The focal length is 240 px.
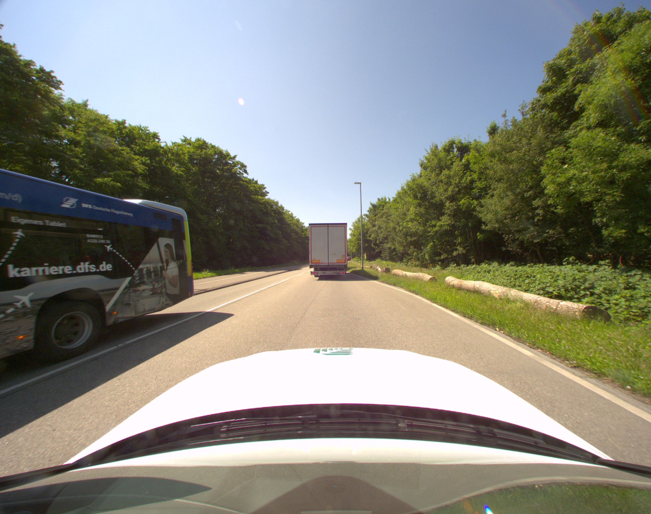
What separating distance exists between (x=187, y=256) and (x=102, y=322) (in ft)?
9.20

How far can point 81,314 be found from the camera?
165 inches

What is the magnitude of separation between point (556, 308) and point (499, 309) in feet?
4.18

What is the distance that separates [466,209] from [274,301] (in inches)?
627

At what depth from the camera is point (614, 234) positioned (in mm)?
6691

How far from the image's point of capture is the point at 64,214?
4082 millimetres

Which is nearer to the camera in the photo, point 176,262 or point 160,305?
point 160,305

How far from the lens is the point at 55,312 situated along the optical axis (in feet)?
12.6

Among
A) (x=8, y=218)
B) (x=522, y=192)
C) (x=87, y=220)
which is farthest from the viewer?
(x=522, y=192)

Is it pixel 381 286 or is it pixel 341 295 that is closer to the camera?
pixel 341 295

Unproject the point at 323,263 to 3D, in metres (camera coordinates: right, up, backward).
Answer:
(-0.45, -0.51, -15.87)

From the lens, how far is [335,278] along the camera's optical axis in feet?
56.3

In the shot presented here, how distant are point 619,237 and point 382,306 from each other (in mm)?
6985

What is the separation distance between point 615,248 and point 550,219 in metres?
3.76

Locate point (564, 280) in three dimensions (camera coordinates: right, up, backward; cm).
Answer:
(642, -69, -666)

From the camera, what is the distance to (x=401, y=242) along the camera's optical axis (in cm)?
2784

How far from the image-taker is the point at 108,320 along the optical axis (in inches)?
191

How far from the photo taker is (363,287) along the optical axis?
11.9m

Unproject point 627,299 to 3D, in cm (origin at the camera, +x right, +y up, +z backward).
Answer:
(688, -100, -564)

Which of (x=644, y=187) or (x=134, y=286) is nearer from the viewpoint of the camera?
(x=134, y=286)

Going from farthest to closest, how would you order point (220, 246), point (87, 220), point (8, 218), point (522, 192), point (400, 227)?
1. point (220, 246)
2. point (400, 227)
3. point (522, 192)
4. point (8, 218)
5. point (87, 220)

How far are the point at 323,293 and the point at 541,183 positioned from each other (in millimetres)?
8756

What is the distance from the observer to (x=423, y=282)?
11026 millimetres
